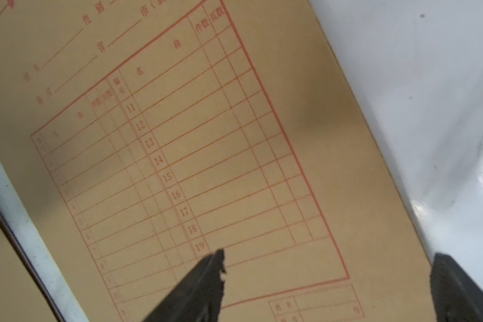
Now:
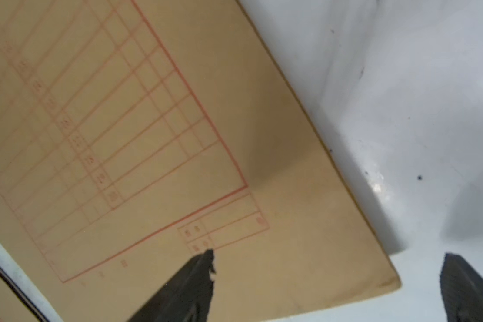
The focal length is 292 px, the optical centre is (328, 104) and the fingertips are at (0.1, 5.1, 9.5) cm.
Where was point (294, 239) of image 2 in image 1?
out of view
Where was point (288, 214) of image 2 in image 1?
[382, 309]
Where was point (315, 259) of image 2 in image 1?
out of view
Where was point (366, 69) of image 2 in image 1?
[457, 201]
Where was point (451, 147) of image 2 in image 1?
out of view
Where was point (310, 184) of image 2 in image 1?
[411, 286]
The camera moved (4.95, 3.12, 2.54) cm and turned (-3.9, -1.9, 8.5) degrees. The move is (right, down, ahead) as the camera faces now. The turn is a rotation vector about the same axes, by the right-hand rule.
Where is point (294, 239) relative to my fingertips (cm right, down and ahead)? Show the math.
In image 1: out of view, so can't triangulate
Estimated depth ≈ 12.4 cm
Right of the camera ≈ -1.4 cm
Down from the camera ≈ 5.3 cm
Offset = (right, down, depth) - fingertips = (-1.4, 5.3, 12.4) - (0.1, 5.1, 9.5) = (-1.5, 0.2, 2.9) cm
Would the fingertips close on that exact spot? no
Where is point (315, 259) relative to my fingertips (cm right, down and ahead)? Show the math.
In image 1: out of view, so can't triangulate
Estimated depth ≈ 12.4 cm
Right of the camera ≈ -0.5 cm
Down from the camera ≈ 6.2 cm
Offset = (right, down, depth) - fingertips = (-0.5, 6.2, 12.4) - (0.1, 5.1, 9.5) = (-0.6, 1.1, 2.9) cm
Would the fingertips close on that exact spot? no
